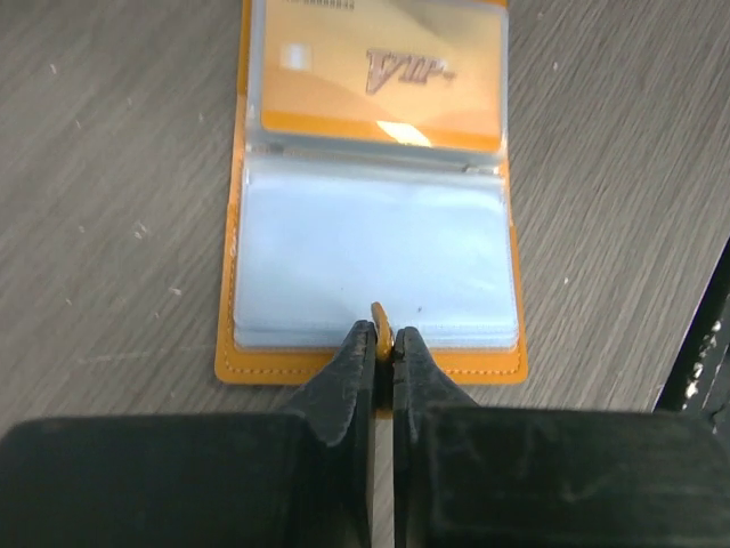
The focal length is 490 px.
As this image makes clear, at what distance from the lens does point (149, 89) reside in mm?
173

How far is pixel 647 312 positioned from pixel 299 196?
146mm

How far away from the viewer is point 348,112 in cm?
16.8

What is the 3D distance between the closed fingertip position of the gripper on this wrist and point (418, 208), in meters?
0.051

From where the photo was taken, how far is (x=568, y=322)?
187 mm

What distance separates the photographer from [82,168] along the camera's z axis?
6.50 inches

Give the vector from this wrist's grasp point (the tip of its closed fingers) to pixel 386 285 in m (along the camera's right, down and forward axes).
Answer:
(0.002, -0.015, 0.018)

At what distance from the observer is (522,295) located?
0.185m

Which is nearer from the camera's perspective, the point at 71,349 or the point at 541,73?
the point at 71,349

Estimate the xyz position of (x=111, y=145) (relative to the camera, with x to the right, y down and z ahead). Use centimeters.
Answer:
(-8.4, -4.3, 16.8)

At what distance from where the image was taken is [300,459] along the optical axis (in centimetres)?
3.8

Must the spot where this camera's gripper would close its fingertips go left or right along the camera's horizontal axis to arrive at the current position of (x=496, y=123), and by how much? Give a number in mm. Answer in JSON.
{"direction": "right", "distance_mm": 42}

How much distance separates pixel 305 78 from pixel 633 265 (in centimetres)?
14.8

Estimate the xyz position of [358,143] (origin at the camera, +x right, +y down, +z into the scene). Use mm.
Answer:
(-2, -45, 169)

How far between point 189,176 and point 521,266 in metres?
0.125

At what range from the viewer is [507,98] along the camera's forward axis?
7.11 inches

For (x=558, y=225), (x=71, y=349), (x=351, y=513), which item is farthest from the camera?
(x=558, y=225)

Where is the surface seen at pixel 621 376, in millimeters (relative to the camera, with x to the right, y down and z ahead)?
(101, 40, 187)

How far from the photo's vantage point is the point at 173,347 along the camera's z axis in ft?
0.528

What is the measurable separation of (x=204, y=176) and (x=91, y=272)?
4.7cm

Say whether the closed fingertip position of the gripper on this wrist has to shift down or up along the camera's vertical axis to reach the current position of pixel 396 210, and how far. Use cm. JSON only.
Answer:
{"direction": "up", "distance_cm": 4.1}

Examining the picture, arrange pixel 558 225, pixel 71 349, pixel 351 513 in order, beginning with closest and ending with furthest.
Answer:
pixel 351 513, pixel 71 349, pixel 558 225

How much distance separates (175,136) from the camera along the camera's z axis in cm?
17.2

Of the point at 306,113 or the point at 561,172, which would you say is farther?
the point at 561,172

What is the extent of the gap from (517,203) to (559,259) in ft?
0.091

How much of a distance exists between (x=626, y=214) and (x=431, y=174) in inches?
3.49

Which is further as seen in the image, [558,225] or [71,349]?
[558,225]
